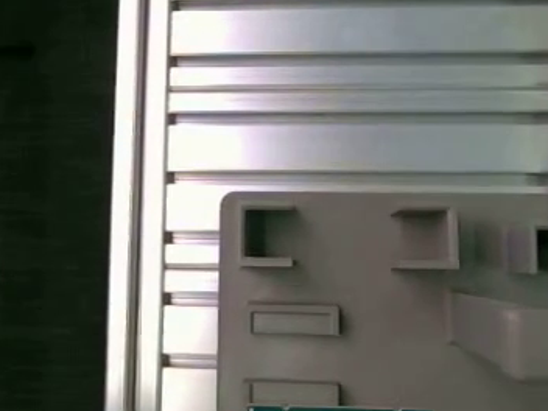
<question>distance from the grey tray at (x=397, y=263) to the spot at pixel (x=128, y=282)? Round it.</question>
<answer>17 cm.</answer>
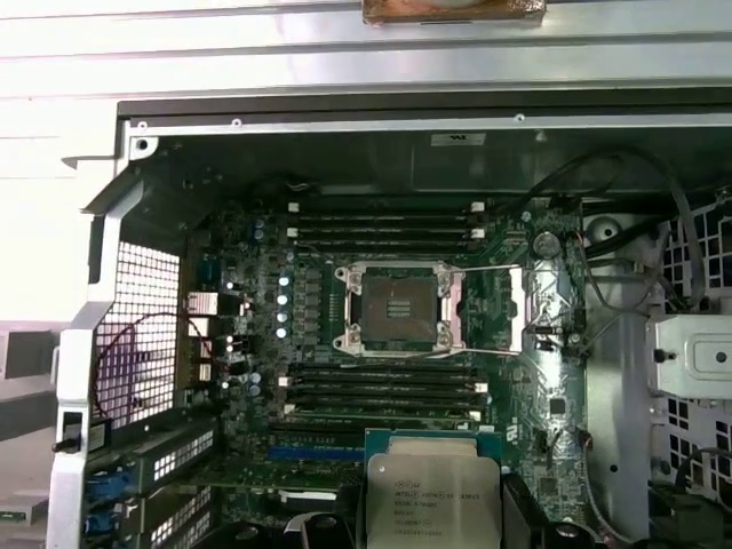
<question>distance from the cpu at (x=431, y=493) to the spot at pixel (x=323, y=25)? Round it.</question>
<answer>39 cm.</answer>
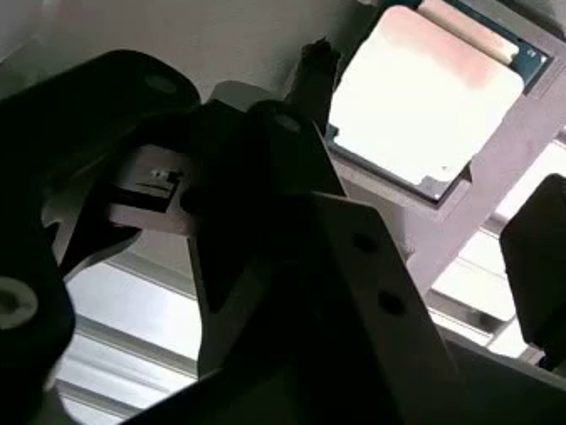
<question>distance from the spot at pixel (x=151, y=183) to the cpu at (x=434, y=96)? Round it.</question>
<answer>9 cm.</answer>
